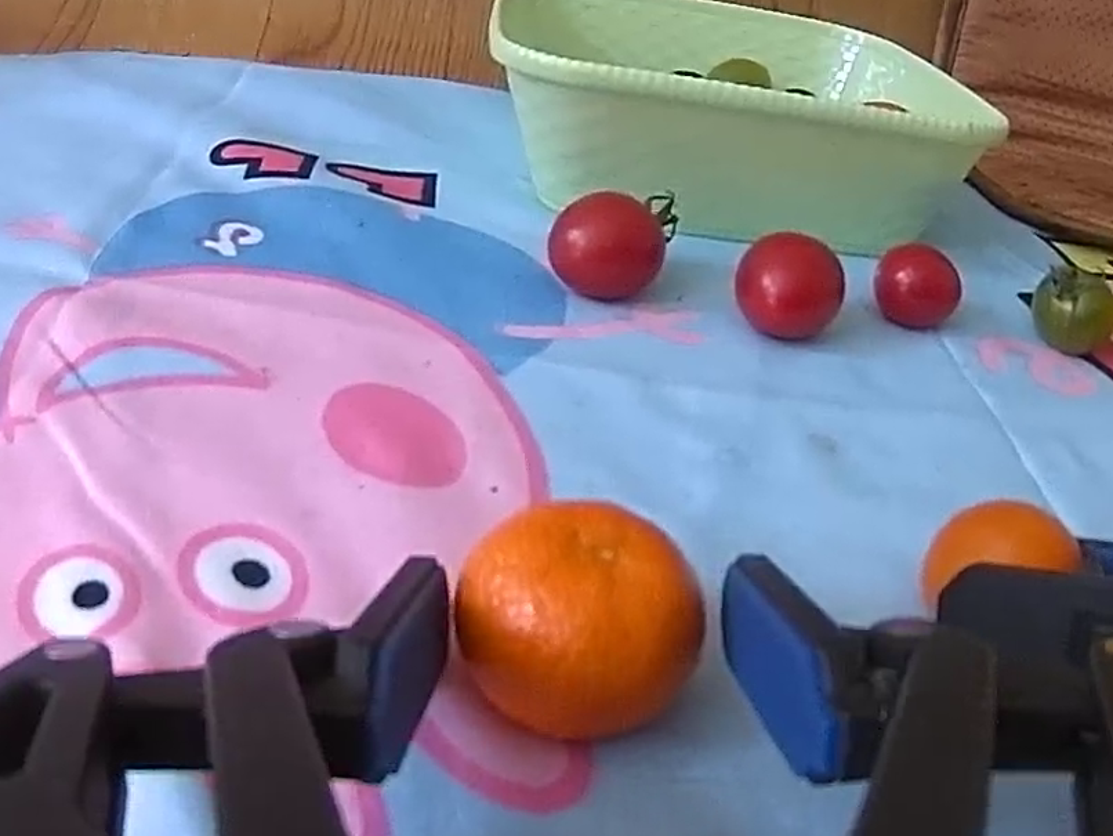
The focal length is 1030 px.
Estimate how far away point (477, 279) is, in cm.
27.8
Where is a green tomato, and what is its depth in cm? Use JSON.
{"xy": [1076, 311], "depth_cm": 28.5}
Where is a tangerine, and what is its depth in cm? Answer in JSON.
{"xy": [577, 611], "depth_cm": 13.7}
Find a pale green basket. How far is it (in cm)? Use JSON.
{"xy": [747, 162], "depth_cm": 30.6}
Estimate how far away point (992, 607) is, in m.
0.156
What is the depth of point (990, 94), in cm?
49.7
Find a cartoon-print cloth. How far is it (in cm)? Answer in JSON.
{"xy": [141, 355], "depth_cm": 22.1}
